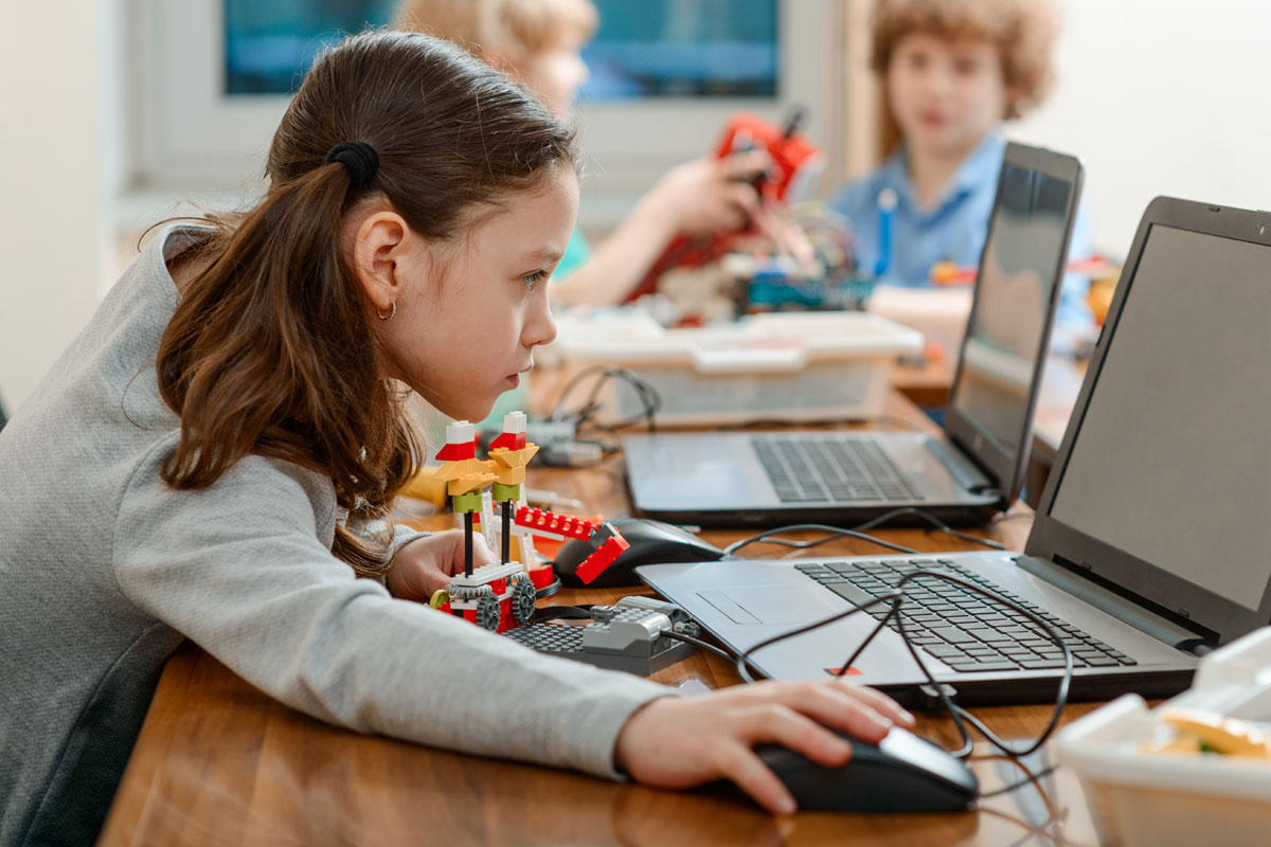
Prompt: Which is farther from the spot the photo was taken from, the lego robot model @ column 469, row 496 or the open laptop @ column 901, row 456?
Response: The open laptop

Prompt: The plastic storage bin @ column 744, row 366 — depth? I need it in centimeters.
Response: 185.7 centimeters

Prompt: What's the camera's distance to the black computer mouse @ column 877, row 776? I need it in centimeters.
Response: 95.3 centimeters

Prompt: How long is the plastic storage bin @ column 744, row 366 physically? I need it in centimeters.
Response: 36.7 centimeters

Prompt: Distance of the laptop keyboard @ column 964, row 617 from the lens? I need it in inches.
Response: 46.2 inches

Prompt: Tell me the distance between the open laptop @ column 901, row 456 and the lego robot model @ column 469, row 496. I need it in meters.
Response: 0.599 meters

